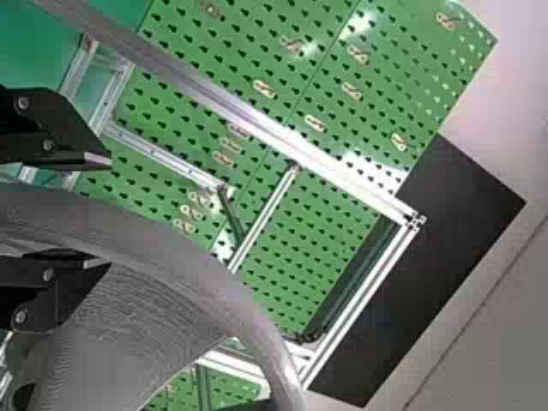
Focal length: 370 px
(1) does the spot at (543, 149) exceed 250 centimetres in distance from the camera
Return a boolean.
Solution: false
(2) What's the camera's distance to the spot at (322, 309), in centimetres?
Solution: about 150.9 centimetres
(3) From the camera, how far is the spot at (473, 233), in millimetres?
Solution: about 1613 millimetres
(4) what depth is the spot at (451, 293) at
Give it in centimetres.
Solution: about 169.1 centimetres
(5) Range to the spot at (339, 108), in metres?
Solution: about 1.219 metres
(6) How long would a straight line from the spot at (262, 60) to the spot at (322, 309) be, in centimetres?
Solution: about 97.3 centimetres
